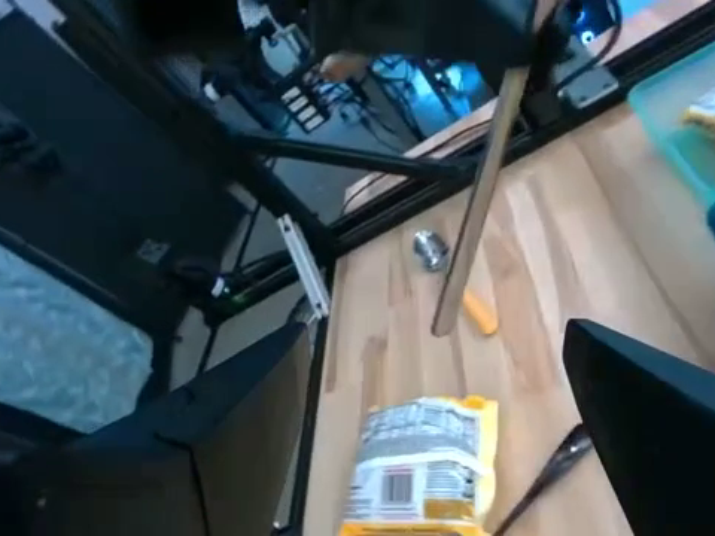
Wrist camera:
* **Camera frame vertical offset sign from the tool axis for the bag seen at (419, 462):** down
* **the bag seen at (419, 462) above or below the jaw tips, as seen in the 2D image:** below
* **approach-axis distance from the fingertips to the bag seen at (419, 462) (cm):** 20.4
